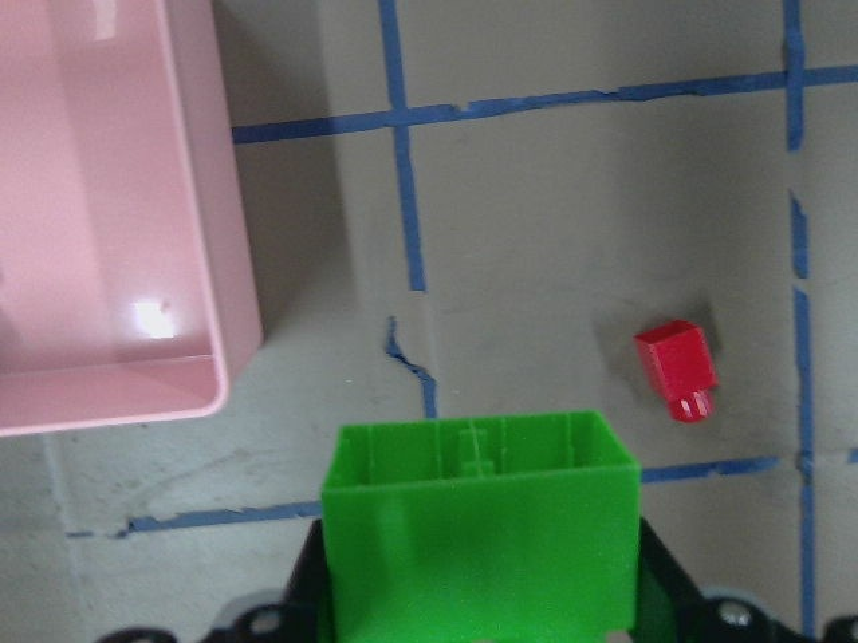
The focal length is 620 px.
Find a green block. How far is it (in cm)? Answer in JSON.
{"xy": [475, 528], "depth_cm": 11.9}
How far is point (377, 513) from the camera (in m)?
0.118
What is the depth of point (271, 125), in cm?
37.0
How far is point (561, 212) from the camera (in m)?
0.380
